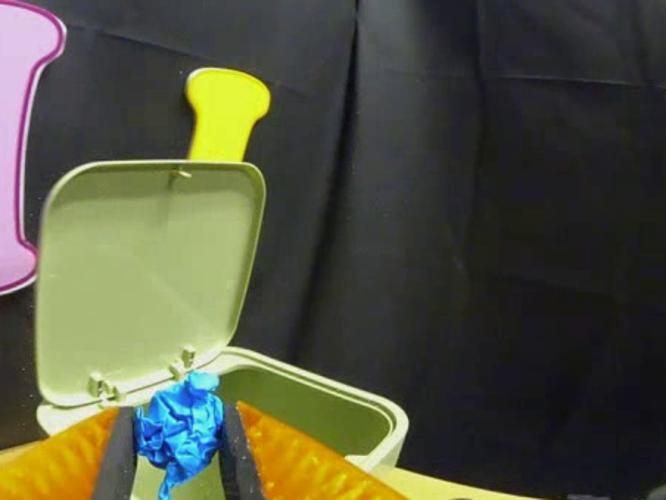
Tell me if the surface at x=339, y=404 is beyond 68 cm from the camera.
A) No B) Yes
A

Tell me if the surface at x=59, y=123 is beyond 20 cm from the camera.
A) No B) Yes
B

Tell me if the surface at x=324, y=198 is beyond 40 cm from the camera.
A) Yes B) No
A

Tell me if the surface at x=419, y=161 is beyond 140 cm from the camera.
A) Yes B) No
B

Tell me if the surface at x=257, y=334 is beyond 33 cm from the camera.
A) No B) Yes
B

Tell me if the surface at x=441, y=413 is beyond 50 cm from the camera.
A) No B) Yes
B

